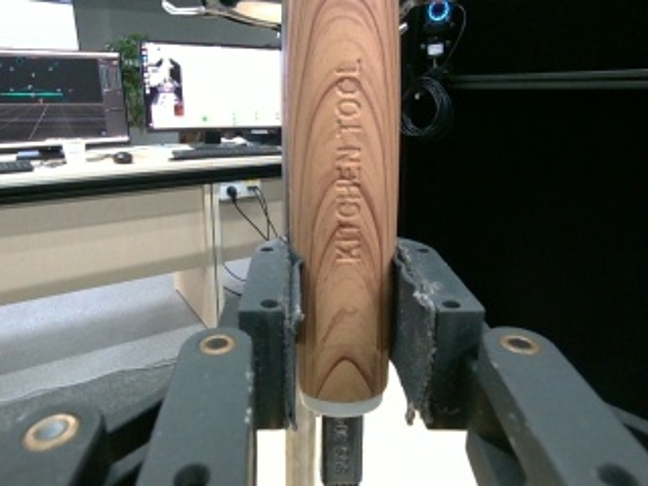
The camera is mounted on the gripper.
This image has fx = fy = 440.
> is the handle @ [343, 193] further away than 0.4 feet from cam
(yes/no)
No.
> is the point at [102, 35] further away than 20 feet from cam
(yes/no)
No.
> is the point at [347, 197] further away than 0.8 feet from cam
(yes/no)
No.
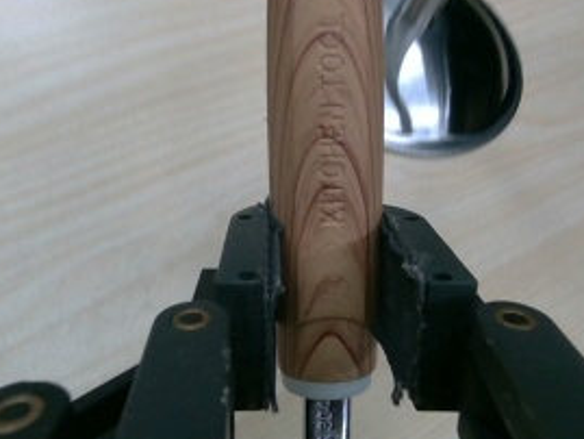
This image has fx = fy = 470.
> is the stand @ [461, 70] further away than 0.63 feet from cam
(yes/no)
Yes.
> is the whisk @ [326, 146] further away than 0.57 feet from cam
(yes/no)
No.
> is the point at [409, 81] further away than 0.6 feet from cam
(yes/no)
Yes.
